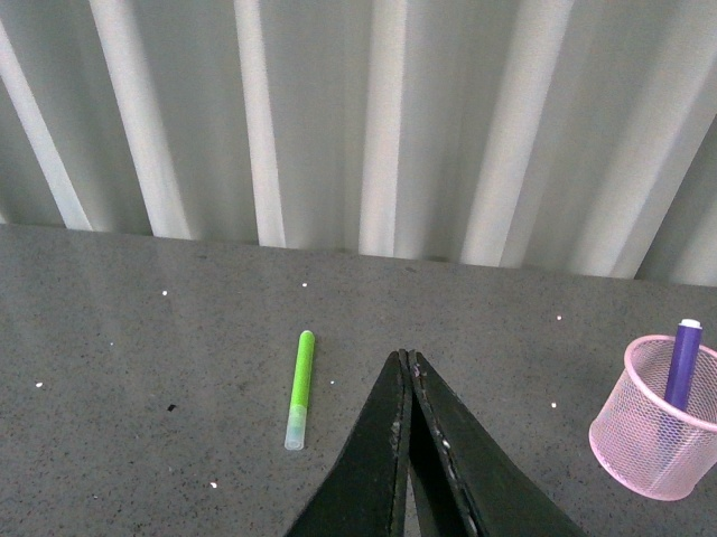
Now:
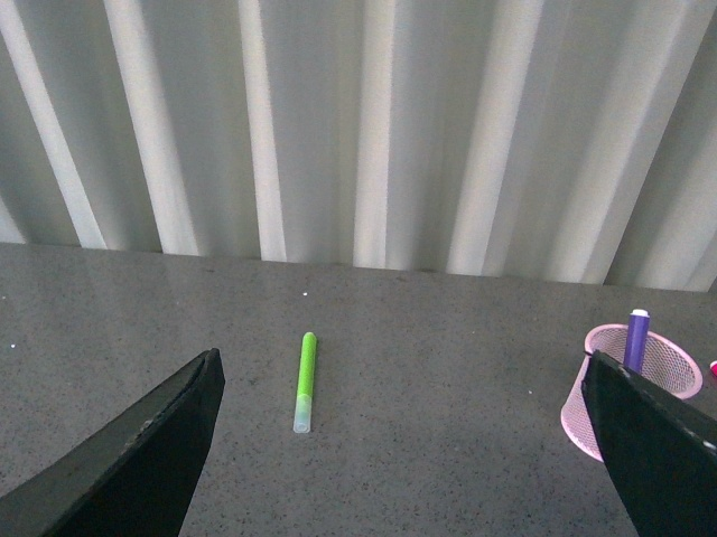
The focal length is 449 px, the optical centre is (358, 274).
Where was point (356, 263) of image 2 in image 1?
[362, 250]
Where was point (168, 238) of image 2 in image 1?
[158, 221]
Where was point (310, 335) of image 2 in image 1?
[308, 334]
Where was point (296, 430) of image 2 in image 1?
[287, 446]
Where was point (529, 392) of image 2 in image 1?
[552, 405]
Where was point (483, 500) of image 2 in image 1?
out of view
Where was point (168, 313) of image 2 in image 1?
[154, 305]
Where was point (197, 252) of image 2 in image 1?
[189, 235]
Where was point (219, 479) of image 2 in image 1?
[197, 505]
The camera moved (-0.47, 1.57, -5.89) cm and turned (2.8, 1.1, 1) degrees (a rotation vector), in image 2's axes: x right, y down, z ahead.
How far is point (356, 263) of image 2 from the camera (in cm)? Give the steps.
Same point in image 1: (362, 250)
Lens distortion: small
Corrected for the turn = (362, 250) rotated by (-2.8, -1.1, -1) degrees = (353, 272)
Parallax in y = 272 − 263 = 9 px, too small to triangulate
Estimated depth ≈ 70.9 cm
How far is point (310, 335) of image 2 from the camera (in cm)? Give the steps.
Same point in image 1: (308, 334)
Lens distortion: small
Corrected for the turn = (308, 334) rotated by (-2.8, -1.1, -1) degrees = (300, 358)
Parallax in y = 358 − 335 = 23 px
Pixels from centre = 358 − 274 = 84 px
Depth = (focal length × move down − pixels from centre × move ahead) / parallax = (449 × 1.57 − 84 × (-5.89)) / 23 = (704.93 − (-494.76)) / 23 = 1199.69 / 23 = 52.2 cm
